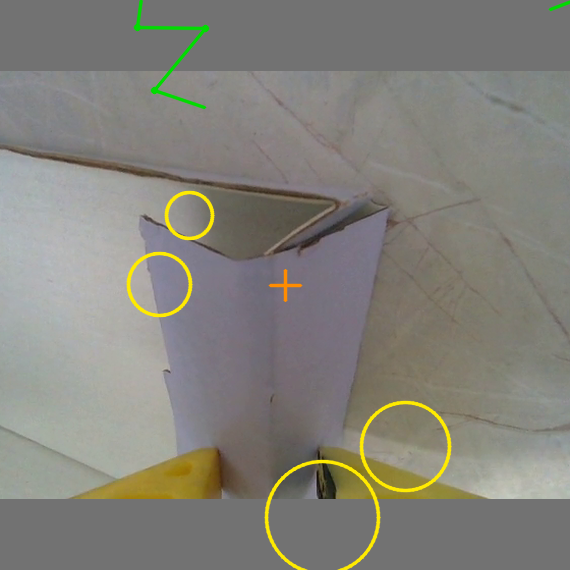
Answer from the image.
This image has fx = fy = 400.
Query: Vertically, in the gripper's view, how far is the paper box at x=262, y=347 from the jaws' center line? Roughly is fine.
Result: up: 0.04 meters
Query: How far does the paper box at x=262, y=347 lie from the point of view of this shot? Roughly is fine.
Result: about 0.07 meters
